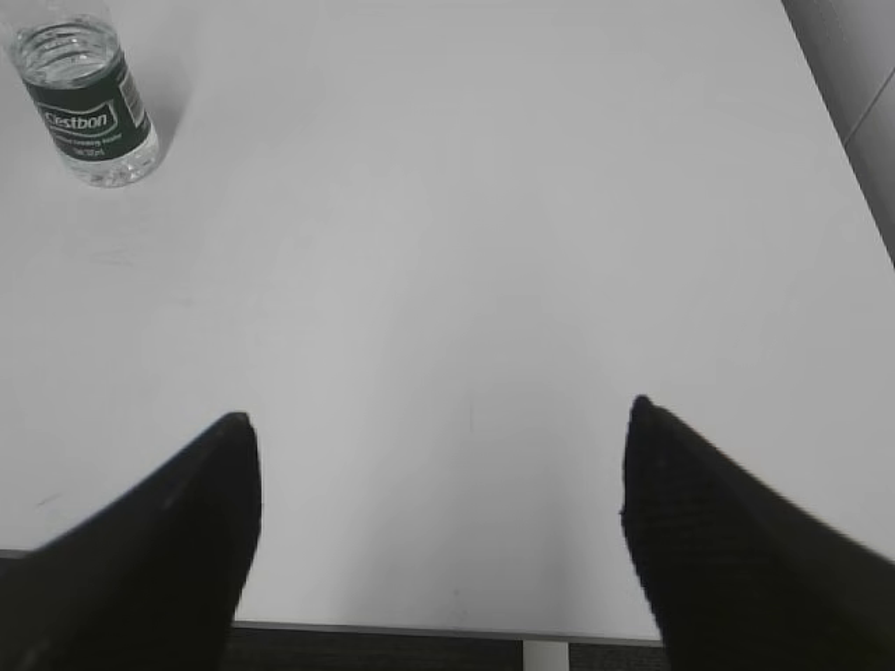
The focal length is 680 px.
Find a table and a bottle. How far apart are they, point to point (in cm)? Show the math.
Table: pixel (460, 252), depth ~ 42.9 cm
Bottle: pixel (87, 99), depth ~ 38.0 cm
Gap in the image plane ~ 22.1 cm
Depth gap = 42.9 - 38.0 = 4.9 cm
Total distance = sqrt(gap in the image plane**2 + depth gap**2) = sqrt(22.1**2 + 4.9**2) = 22.6 cm
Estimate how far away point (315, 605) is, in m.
0.31
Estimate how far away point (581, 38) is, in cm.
56.9
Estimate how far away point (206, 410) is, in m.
0.35
